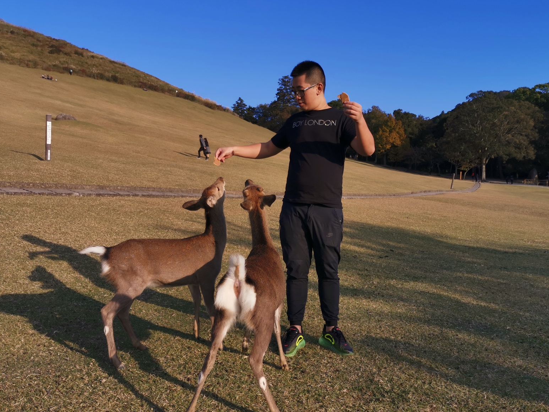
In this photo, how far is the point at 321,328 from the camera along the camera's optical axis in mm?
4575

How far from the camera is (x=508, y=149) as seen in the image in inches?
2359

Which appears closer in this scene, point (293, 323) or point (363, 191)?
point (293, 323)

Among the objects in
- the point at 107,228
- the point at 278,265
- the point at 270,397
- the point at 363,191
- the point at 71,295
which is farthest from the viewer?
the point at 363,191

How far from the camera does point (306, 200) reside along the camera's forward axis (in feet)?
12.8

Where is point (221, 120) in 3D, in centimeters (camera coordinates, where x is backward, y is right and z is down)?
(-6282, -759, -1223)

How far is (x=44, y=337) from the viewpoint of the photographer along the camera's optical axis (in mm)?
3883

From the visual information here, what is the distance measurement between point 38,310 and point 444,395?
12.8ft

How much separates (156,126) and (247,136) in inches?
598

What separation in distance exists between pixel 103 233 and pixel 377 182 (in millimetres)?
26086

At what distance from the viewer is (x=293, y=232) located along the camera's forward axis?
396cm

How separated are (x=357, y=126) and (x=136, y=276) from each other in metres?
2.28

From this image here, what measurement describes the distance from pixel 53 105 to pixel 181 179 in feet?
74.8

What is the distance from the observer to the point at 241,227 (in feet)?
32.3

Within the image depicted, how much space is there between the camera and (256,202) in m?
4.09

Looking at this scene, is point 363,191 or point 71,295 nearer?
point 71,295

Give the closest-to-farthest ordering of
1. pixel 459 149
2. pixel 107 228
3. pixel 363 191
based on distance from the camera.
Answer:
pixel 107 228
pixel 363 191
pixel 459 149

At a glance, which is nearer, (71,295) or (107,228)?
(71,295)

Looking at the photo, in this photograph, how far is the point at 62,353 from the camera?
3.65 m

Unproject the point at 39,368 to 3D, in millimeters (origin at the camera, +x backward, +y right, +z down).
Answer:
(-3374, -1835, 1265)

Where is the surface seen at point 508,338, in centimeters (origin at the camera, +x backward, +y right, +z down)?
(-451, 246, 139)

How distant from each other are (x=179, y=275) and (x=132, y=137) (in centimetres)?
2592

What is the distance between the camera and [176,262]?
3977mm
